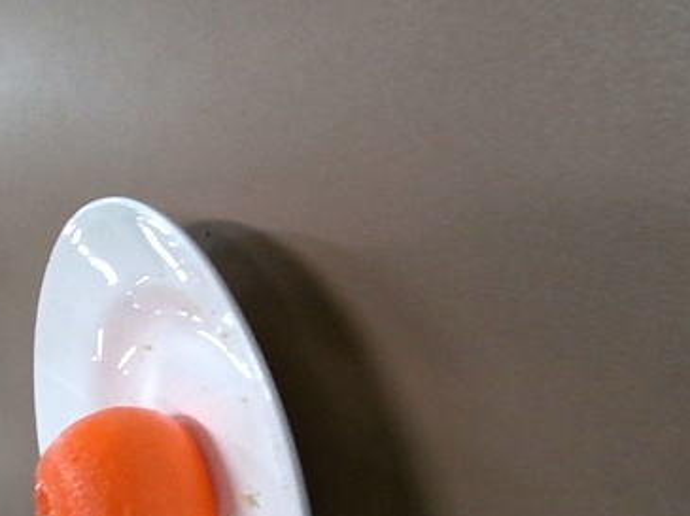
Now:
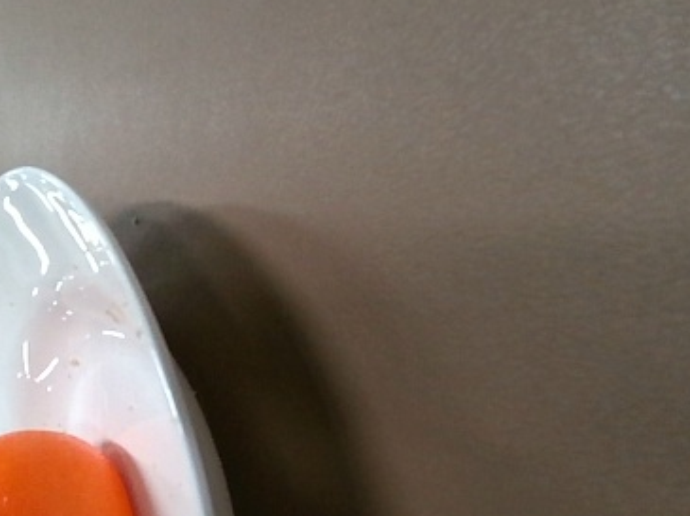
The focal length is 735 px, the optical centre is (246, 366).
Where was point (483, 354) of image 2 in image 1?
[496, 358]
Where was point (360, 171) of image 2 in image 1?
[404, 217]
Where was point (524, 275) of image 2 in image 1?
[526, 305]
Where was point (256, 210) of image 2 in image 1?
[317, 236]
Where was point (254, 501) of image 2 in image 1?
[314, 461]
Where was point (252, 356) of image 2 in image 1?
[313, 349]
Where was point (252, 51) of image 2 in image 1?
[314, 111]
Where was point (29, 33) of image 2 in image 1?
[94, 55]
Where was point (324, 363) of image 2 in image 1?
[374, 358]
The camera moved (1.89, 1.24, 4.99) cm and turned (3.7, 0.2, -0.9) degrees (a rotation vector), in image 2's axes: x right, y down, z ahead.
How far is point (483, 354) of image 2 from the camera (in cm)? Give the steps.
Same point in image 1: (496, 358)
Lens distortion: small
Corrected for the turn = (496, 358) rotated by (-3.7, -0.2, 0.9) degrees = (493, 409)
Parallax in y = 409 - 354 = 55 px
Pixels from centre = 409 - 366 = 43 px
Depth = (focal length * move down - pixels from centre * move ahead) / parallax = (735 * 1.24 - 43 * 4.99) / 55 = (911.4 - 214.57) / 55 = 696.83 / 55 = 12.7 cm
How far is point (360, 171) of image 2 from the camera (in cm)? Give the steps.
Same point in image 1: (404, 217)
Lens distortion: small
Corrected for the turn = (404, 217) rotated by (-3.7, -0.2, 0.9) degrees = (402, 268)
Parallax in y = 268 - 171 = 97 px
Pixels from centre = 268 - 366 = -98 px
Depth = (focal length * move down - pixels from centre * move ahead) / parallax = (735 * 1.24 - (-98) * 4.99) / 97 = (911.4 - (-489.02)) / 97 = 1400.42 / 97 = 14.4 cm
